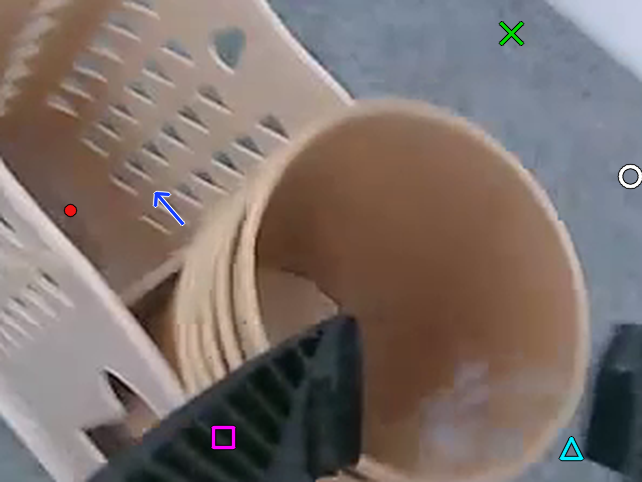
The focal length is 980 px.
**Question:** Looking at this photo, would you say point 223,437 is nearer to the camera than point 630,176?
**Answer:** Yes.

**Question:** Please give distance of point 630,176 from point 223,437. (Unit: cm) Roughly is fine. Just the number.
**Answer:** 43

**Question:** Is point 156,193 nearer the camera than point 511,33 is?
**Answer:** Yes.

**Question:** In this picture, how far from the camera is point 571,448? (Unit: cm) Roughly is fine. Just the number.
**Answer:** 44

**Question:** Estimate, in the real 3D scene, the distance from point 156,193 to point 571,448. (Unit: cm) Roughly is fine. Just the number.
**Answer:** 22

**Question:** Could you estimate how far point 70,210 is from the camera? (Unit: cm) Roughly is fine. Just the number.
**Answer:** 35

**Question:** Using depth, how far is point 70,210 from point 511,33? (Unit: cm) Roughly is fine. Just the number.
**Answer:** 25

